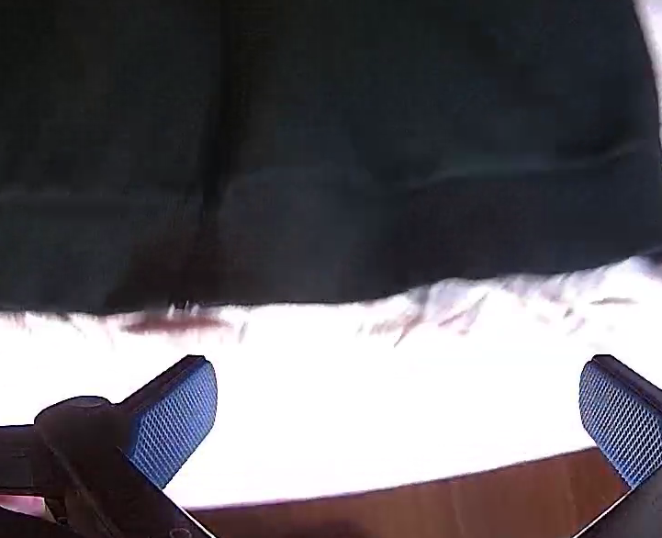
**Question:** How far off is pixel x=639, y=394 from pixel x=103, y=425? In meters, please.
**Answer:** 0.08 m

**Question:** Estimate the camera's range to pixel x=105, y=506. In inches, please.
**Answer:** 3 in

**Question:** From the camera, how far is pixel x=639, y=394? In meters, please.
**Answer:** 0.10 m

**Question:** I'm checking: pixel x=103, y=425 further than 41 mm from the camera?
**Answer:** yes

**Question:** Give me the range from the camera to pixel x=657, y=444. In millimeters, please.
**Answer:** 92 mm

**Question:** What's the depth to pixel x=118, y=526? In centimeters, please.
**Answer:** 7 cm

